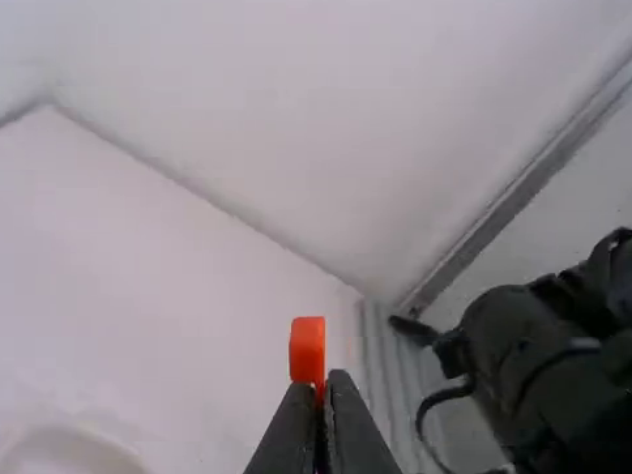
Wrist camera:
larger camera distance point (x=178, y=308) or point (x=434, y=175)	Point (x=434, y=175)
larger camera distance point (x=234, y=209) or point (x=76, y=265)	Point (x=234, y=209)
distance from camera to point (x=427, y=109)	890 mm
